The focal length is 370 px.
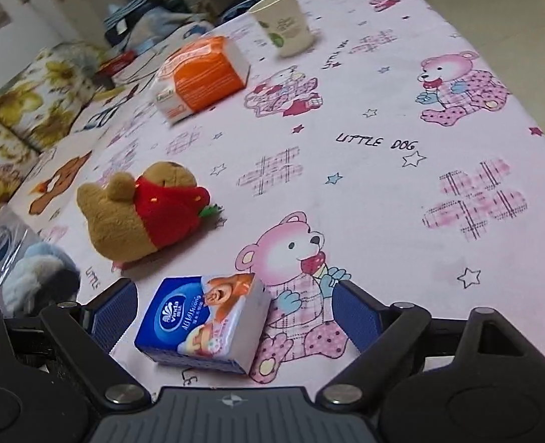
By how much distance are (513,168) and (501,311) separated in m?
0.082

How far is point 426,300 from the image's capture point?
14.9cm

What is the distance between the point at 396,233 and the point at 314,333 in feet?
0.212

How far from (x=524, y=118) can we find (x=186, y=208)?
221mm

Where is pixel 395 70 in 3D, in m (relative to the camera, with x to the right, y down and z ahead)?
(0.107, -0.124, 0.285)

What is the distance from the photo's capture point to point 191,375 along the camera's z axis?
17.3 cm

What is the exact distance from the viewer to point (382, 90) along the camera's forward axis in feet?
0.897

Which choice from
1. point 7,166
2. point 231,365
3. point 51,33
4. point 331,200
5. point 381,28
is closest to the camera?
point 231,365

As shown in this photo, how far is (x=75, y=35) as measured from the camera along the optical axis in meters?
1.720

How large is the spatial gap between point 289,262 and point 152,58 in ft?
4.738

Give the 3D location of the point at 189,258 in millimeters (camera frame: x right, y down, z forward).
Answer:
(-55, 25, 244)

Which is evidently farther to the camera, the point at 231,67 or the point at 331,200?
the point at 231,67

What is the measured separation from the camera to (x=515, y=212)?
0.150 meters

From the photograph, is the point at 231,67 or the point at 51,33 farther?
the point at 51,33

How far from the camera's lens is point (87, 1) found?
7.108 ft

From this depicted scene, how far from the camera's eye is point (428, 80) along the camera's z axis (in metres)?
0.252

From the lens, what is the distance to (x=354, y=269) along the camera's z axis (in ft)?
0.586

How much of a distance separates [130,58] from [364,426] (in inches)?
70.76

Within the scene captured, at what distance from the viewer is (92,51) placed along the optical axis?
5.198ft

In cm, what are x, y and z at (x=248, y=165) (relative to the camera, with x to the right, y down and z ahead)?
(-1.8, -4.4, 29.0)

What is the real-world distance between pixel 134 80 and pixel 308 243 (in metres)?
1.308

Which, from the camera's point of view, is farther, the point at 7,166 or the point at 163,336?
the point at 7,166

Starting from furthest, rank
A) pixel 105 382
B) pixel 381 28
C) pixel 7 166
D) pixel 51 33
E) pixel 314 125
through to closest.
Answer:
1. pixel 51 33
2. pixel 7 166
3. pixel 381 28
4. pixel 314 125
5. pixel 105 382
